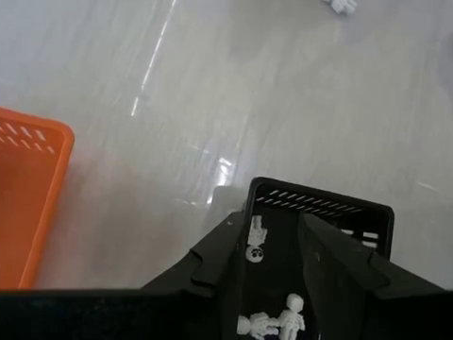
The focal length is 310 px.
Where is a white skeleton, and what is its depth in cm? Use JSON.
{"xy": [290, 319], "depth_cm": 23.1}
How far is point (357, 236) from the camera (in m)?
0.24
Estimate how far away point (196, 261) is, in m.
0.07
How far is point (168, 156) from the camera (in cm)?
22.8
